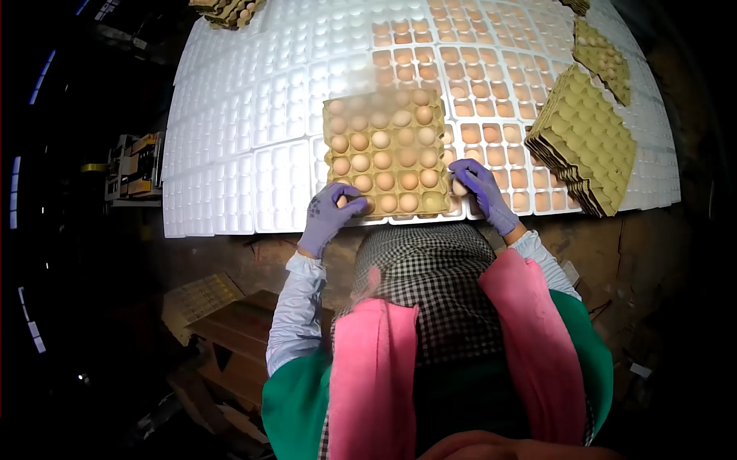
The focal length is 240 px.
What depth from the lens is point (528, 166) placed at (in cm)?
48.2

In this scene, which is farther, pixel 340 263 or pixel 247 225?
pixel 340 263

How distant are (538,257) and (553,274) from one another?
46mm

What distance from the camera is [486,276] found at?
25.6 cm

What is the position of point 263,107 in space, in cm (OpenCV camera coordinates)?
(-32.1, -35.0, 59.7)

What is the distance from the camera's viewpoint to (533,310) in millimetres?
183

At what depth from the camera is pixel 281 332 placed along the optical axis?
0.34 metres

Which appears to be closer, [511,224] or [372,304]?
[372,304]

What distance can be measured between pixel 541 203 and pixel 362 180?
1.574 feet

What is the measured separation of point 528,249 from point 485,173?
0.16 metres

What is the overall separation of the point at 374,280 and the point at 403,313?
66 millimetres

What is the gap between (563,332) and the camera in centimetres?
15.8

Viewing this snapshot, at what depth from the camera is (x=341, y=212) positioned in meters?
0.42

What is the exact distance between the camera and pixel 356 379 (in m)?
0.18

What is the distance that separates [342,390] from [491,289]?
19.4cm

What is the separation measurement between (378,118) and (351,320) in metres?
0.43

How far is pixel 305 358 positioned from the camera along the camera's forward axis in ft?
0.95

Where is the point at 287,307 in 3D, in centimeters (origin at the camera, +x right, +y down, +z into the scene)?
(-14.0, 14.4, 36.8)

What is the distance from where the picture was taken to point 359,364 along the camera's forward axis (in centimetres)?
19.2

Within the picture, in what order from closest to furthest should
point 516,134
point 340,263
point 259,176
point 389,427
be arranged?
point 389,427, point 516,134, point 259,176, point 340,263

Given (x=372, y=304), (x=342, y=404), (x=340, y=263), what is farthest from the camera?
(x=340, y=263)

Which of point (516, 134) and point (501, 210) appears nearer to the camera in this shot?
point (501, 210)

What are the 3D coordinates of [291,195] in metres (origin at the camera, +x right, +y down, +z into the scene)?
(-0.208, -0.074, 0.600)
